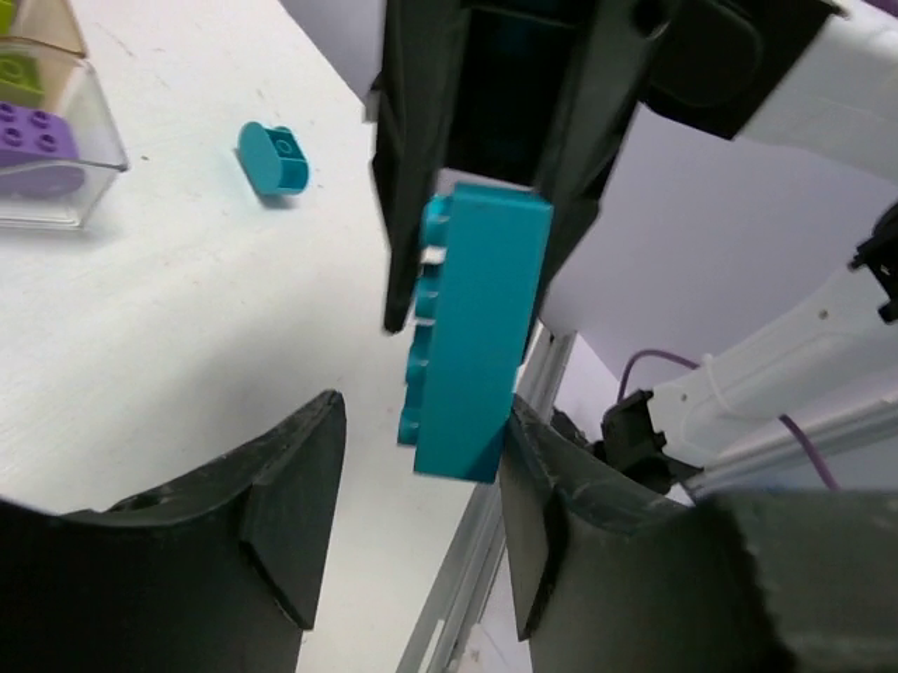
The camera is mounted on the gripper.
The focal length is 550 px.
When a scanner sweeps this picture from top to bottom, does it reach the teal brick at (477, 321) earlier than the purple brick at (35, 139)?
No
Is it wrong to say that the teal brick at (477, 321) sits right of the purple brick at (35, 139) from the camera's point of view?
No
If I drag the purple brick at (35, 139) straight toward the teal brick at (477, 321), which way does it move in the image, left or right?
Right
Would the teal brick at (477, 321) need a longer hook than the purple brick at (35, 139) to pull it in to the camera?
No
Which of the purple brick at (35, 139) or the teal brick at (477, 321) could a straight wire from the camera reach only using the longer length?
The purple brick
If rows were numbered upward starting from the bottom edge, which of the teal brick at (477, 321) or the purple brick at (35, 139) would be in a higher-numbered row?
The purple brick
